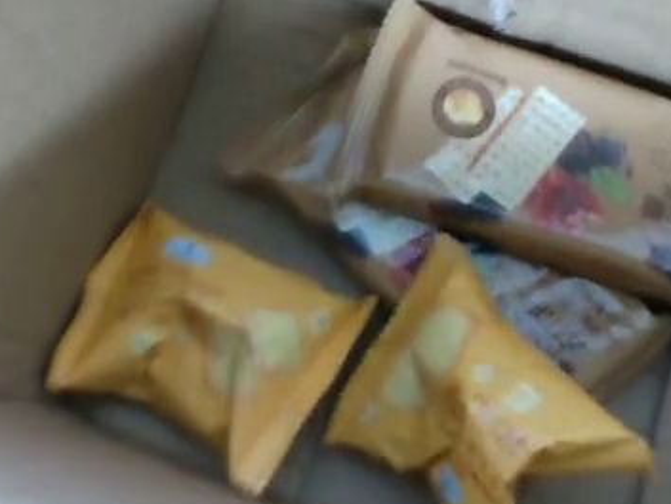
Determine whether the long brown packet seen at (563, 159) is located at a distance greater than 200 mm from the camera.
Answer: Yes.
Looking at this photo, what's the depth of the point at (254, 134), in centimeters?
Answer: The camera is 41.7 cm from the point at (254, 134).
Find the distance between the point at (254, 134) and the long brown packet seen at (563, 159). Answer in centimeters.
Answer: 10.8 cm
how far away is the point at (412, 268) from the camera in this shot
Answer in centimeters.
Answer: The point at (412, 268) sits about 39.9 cm away.
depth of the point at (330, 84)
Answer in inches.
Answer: 16.5 in.
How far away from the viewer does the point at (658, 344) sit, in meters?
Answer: It's about 0.393 m away.
